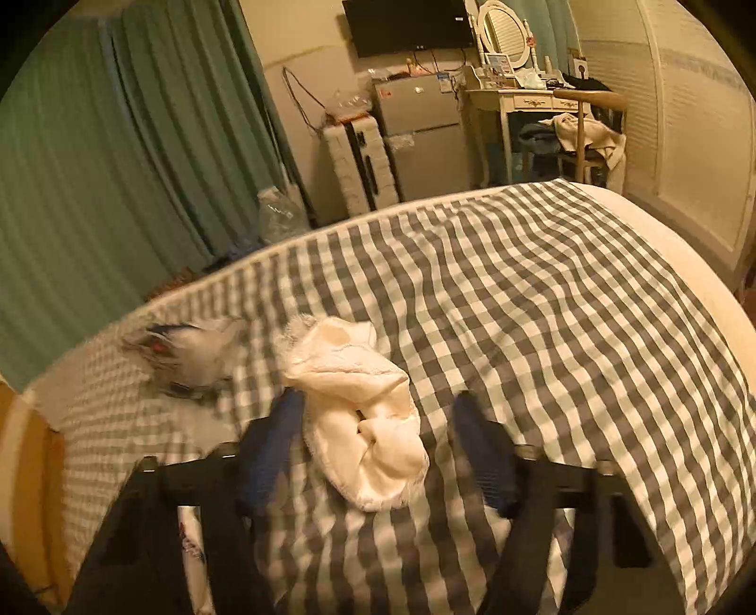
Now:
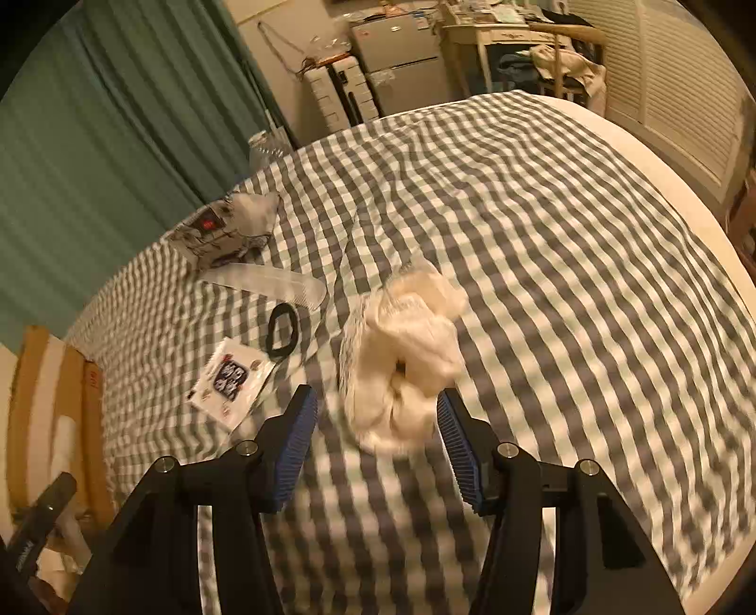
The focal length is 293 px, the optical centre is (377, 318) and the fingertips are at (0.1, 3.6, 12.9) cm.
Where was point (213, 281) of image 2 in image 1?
[168, 412]
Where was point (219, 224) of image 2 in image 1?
[170, 353]
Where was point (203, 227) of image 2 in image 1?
[155, 348]
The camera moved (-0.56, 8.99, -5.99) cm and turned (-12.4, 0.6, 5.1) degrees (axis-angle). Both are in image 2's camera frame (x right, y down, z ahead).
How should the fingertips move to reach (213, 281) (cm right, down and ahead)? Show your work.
Match in image 1: (168, 412)
Lens distortion: too large to triangulate
Depth by eye ≈ 26.6 cm
Right of the camera ≈ -16.9 cm
Down from the camera ≈ -3.7 cm
From the fingertips = (right, down, depth) - fingertips = (-16.9, -3.7, 26.6) - (0.1, 3.6, 12.9) = (-17.0, -7.3, 13.7) cm
Would closing now pinch that exact spot? no
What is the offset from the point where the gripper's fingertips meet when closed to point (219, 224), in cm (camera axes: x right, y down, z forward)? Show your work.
Match in image 1: (170, 353)
Lens distortion: too large to triangulate
Depth by eye ≈ 23.7 cm
Right of the camera ≈ -14.9 cm
Down from the camera ≈ -8.8 cm
From the fingertips = (right, down, depth) - fingertips = (-14.9, -8.8, 23.7) - (0.1, 3.6, 12.9) = (-15.0, -12.4, 10.8) cm
Would closing now pinch that exact spot? no
